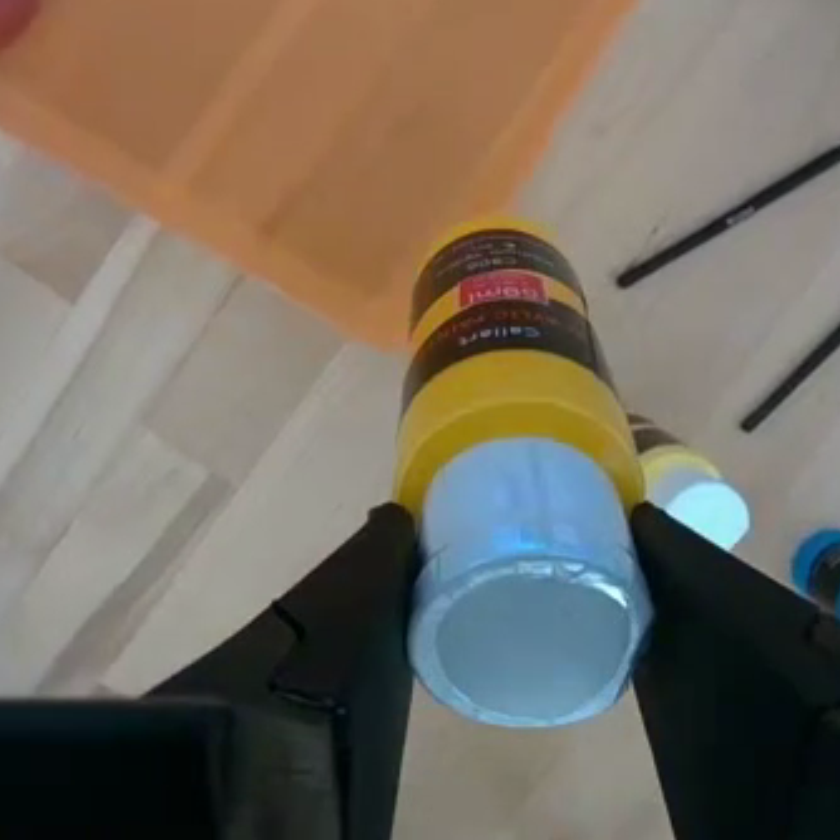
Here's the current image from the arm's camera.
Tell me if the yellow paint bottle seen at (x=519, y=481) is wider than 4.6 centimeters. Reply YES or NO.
NO.

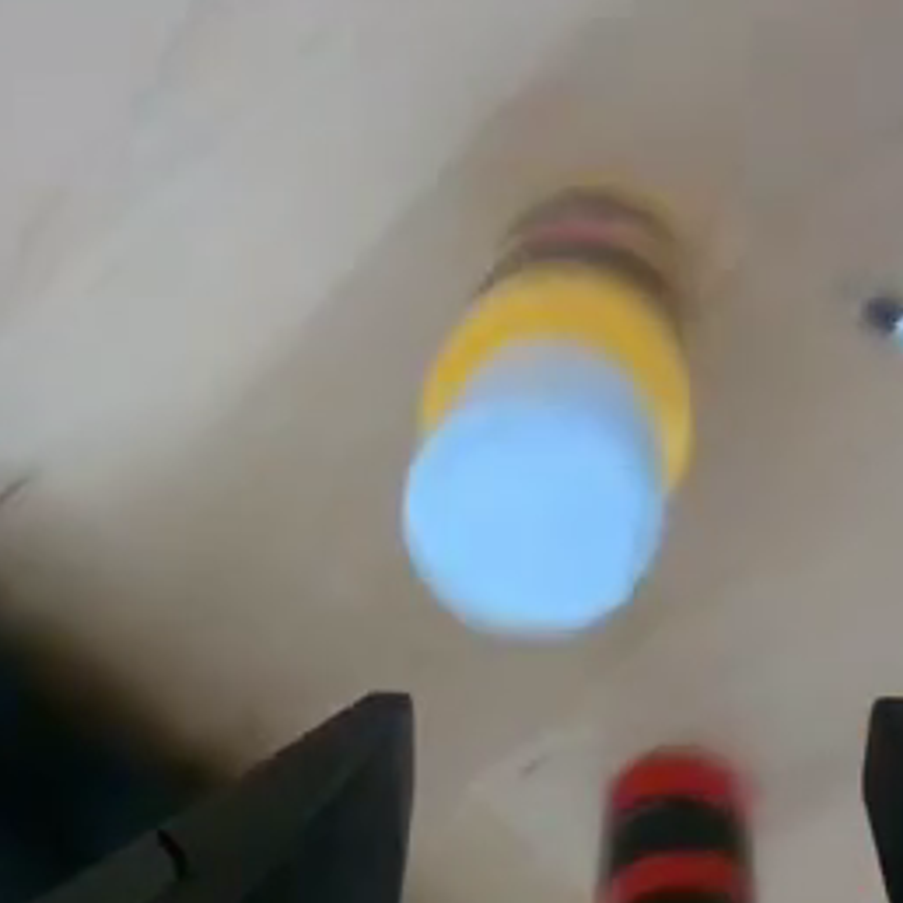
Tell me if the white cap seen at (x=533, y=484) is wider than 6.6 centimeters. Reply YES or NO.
NO.

